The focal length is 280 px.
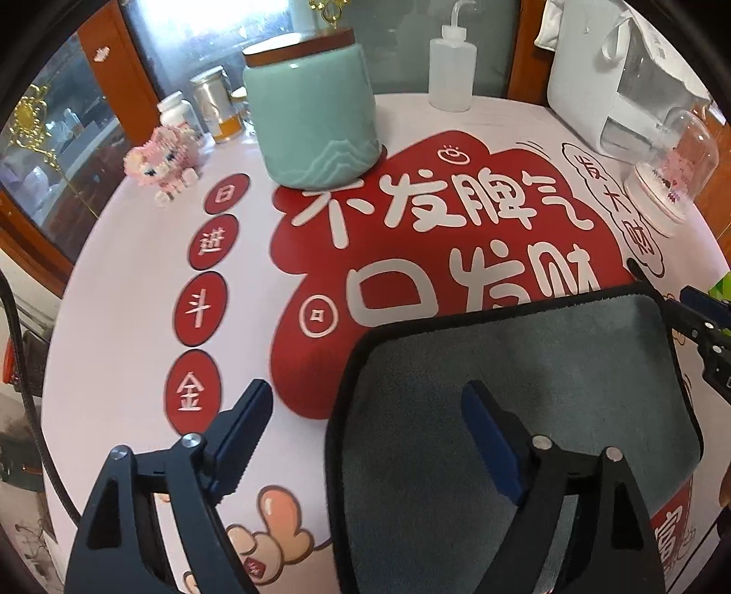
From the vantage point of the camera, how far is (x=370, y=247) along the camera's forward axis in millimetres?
203

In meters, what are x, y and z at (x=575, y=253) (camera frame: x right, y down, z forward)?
(0.183, -0.048, 0.188)

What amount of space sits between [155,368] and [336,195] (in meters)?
0.211

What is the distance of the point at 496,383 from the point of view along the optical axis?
0.145m

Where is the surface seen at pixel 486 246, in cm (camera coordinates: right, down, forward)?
(9.4, -4.9, 19.6)

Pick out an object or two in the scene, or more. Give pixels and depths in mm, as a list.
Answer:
- teal jar [316, 114]: 165 mm
- grey towel [526, 365]: 147 mm

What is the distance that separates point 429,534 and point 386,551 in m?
0.025

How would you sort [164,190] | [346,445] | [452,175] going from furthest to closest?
[164,190] > [452,175] > [346,445]

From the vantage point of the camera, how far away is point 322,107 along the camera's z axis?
162 mm

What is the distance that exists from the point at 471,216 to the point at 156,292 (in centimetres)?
28.4

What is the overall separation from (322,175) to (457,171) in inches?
5.10

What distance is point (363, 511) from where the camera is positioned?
122mm

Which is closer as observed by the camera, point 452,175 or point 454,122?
point 452,175

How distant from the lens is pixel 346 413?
14.8 centimetres

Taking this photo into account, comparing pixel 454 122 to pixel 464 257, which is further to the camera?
pixel 454 122

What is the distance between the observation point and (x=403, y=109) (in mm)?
306

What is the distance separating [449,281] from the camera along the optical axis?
185 mm

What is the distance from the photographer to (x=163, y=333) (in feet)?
0.612
